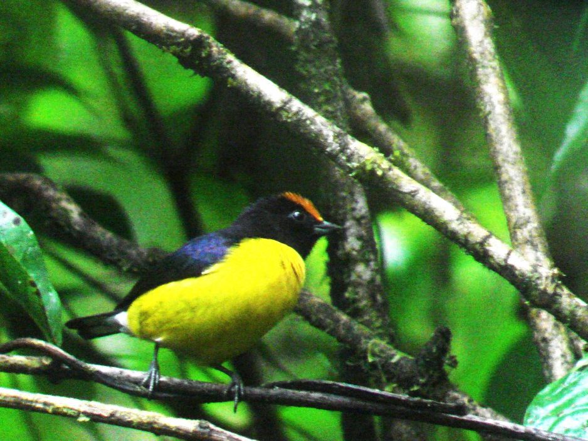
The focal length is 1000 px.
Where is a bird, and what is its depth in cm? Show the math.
Position in the image: (219, 287)
Endpoints: (86, 338), (328, 222)
Apparent span = √((328 − 86)² + (338 − 222)²) = 268 px
Actual span ≈ 9.4 cm
Depth = focal length × actual span ÷ apparent span = 1000 × 9.4 ÷ 268 = 35.1 cm
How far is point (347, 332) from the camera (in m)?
0.378
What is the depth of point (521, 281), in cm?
29.5
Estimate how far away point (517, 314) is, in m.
0.406
